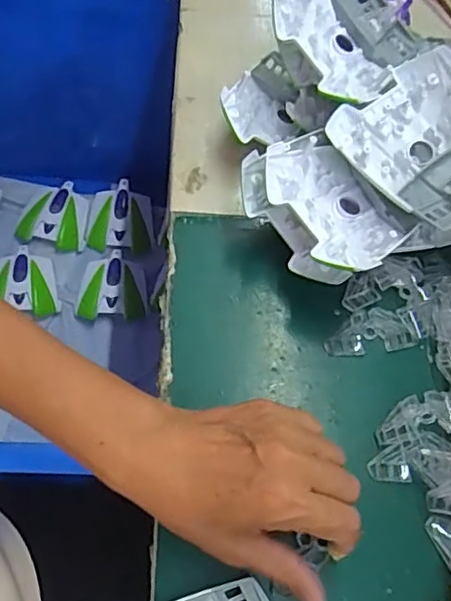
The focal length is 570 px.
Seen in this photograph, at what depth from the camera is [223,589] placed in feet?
1.019

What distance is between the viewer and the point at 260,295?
0.402 meters

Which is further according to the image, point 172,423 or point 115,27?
point 115,27

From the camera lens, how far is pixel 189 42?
19.55 inches

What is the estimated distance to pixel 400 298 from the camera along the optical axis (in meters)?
0.396

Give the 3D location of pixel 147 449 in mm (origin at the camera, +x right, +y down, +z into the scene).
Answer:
(-40, 77, 293)

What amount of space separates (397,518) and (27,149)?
72.0 cm

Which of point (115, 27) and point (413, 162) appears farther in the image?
point (115, 27)

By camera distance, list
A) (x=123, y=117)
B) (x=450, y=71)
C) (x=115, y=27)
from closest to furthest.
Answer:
(x=450, y=71)
(x=115, y=27)
(x=123, y=117)

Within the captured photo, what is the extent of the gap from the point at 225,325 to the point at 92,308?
42.2 centimetres

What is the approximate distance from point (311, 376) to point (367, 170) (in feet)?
0.460

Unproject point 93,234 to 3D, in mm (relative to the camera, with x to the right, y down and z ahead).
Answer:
(-185, -92, 821)

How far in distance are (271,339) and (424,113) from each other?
0.186 meters

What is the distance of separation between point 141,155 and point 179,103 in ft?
1.172

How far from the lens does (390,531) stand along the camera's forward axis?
340 mm

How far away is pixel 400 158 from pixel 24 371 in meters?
0.270

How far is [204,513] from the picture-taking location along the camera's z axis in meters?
0.283

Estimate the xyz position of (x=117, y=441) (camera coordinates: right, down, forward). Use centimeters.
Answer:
(-5.5, 7.3, 29.3)

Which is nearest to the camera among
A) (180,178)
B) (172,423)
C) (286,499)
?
(286,499)

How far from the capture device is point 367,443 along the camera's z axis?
360mm

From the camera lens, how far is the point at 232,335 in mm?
390

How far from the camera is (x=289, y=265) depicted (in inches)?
15.10

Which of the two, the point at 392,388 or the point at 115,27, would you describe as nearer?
the point at 392,388
